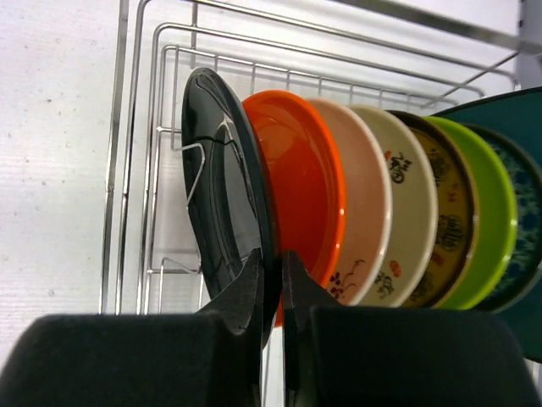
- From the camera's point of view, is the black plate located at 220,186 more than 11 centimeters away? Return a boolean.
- True
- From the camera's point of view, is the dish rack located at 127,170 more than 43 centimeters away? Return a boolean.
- False
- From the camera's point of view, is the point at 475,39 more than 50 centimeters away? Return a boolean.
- False
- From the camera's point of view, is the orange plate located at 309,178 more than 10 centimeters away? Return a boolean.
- True
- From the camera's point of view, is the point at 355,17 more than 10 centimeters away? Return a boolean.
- True
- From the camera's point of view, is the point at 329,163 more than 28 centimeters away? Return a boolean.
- False
